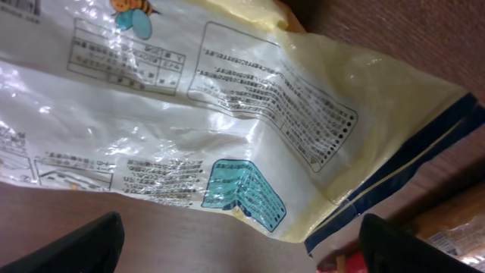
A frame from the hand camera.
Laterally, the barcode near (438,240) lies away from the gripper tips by sixteen centimetres to the right.
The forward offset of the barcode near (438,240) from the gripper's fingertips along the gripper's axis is eight centimetres.
